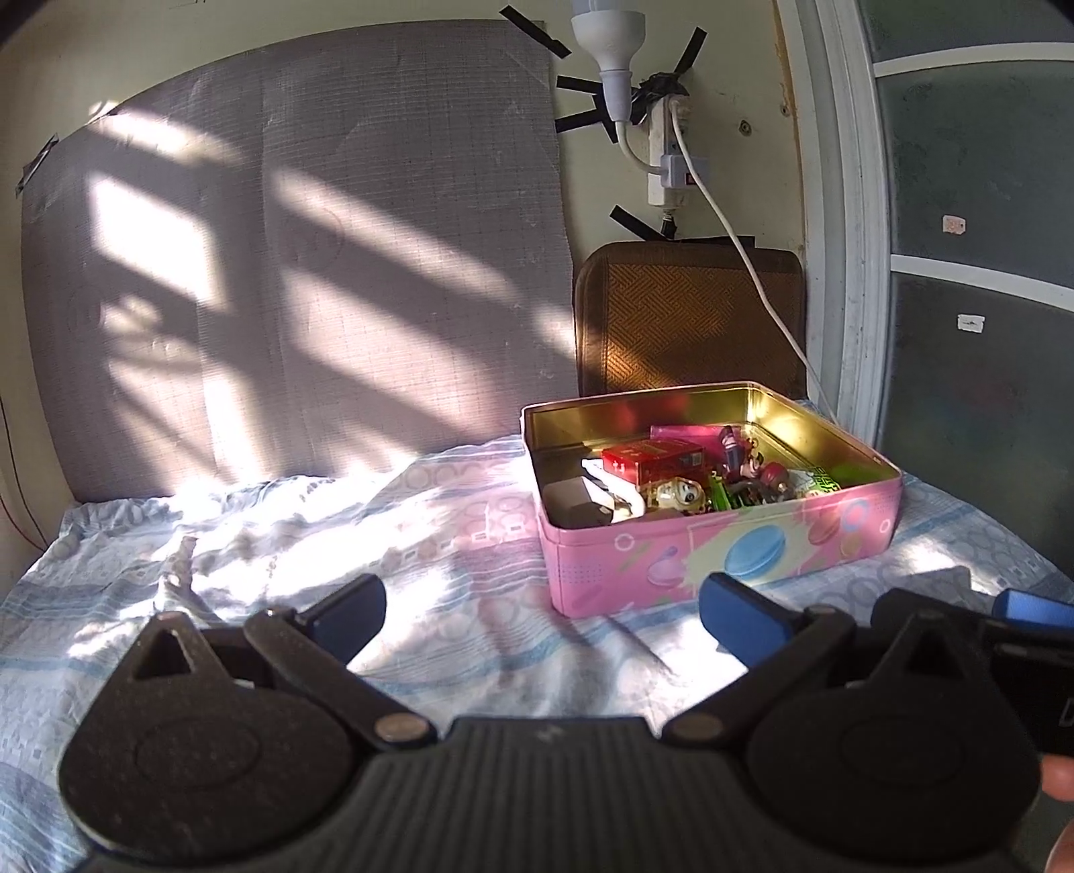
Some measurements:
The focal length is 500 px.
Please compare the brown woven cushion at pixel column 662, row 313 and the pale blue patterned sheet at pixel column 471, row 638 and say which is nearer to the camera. The pale blue patterned sheet.
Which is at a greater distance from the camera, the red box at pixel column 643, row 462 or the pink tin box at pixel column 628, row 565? The red box.
